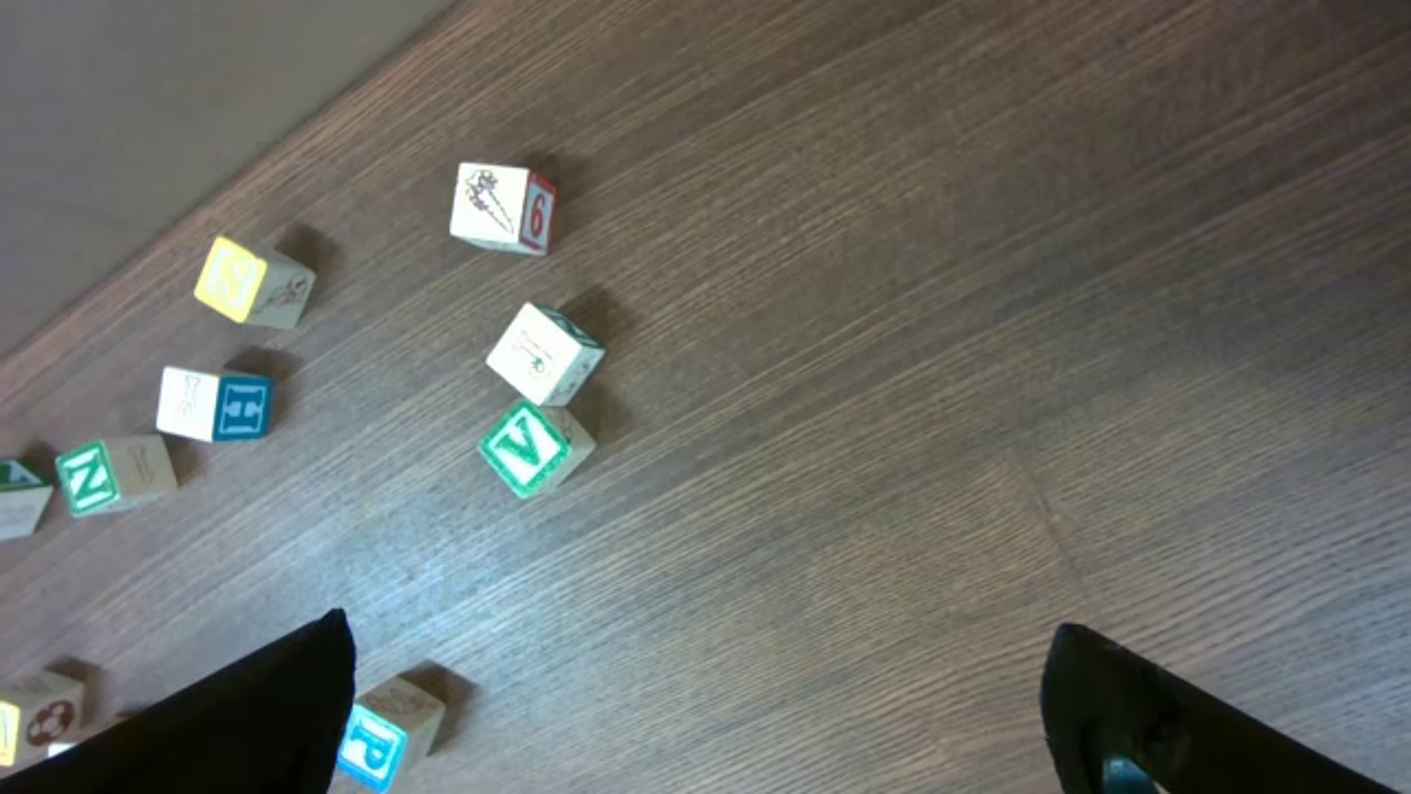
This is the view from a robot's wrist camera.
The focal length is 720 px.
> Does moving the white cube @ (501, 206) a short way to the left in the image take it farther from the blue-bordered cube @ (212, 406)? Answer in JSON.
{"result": "no"}
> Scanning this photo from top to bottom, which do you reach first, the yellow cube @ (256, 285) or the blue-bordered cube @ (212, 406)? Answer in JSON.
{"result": "the yellow cube"}
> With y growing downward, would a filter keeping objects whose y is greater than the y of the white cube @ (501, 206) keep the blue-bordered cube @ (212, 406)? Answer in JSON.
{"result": "yes"}
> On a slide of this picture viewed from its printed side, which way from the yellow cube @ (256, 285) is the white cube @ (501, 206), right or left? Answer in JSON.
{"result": "right"}
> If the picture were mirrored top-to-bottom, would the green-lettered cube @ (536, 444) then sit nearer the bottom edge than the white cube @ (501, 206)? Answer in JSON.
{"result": "no"}
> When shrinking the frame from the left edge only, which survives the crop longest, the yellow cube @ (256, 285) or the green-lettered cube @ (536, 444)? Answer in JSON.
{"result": "the green-lettered cube"}
